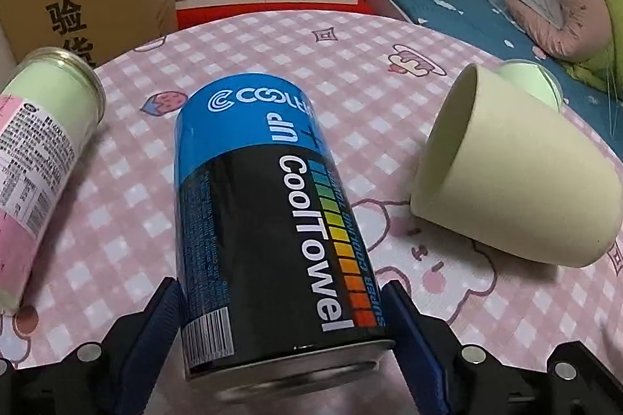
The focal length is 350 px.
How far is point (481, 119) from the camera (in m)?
0.11
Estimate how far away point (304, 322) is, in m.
0.08
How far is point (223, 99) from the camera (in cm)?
12.5
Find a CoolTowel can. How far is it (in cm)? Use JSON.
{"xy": [273, 258], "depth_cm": 8.7}
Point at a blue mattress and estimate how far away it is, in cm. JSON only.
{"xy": [464, 13], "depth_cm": 104.3}
